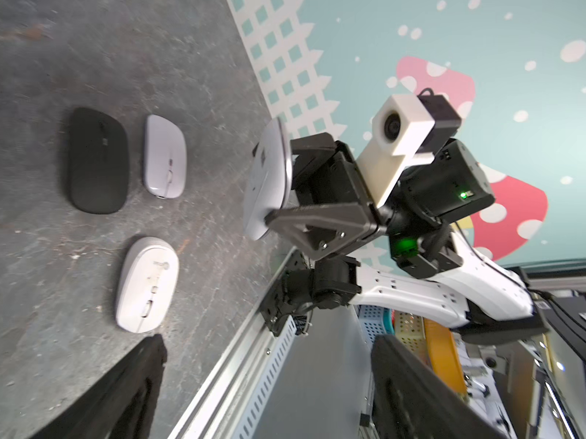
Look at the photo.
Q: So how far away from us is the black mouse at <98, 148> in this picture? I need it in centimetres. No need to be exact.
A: around 26 centimetres
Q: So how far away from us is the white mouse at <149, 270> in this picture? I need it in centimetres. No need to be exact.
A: around 27 centimetres
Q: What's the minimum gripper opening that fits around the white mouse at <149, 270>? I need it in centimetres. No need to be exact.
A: around 6 centimetres
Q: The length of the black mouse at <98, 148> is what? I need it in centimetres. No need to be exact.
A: around 11 centimetres
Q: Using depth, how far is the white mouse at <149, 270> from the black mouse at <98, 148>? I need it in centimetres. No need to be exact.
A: around 13 centimetres
